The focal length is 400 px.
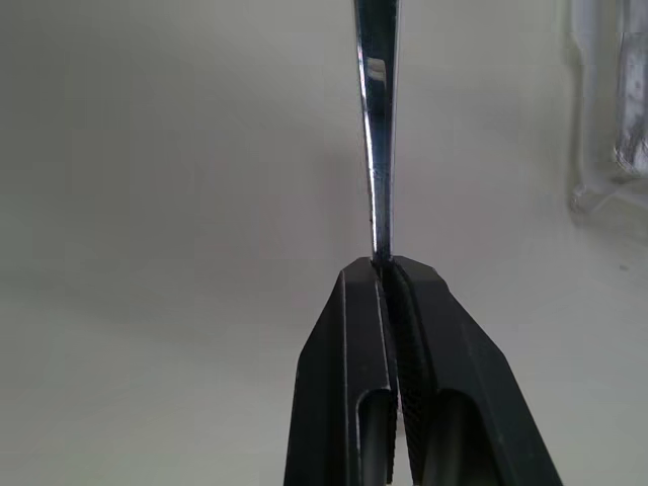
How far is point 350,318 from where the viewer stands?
6.8cm

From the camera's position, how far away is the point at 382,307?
0.232 ft

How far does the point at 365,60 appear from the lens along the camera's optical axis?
0.083m

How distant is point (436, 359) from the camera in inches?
2.41

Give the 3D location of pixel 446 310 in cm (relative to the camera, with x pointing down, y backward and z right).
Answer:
(1.2, -7.0, 2.2)

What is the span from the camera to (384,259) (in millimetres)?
89

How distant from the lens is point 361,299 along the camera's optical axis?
0.073 meters

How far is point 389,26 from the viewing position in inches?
2.93

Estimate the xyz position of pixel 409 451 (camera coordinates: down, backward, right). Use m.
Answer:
(0.037, -0.070, 0.016)

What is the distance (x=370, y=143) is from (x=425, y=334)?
48 mm

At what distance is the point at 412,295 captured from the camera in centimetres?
7.2

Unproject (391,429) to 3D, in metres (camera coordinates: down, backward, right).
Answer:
(0.029, -0.060, 0.011)

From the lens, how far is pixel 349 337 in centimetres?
6.5
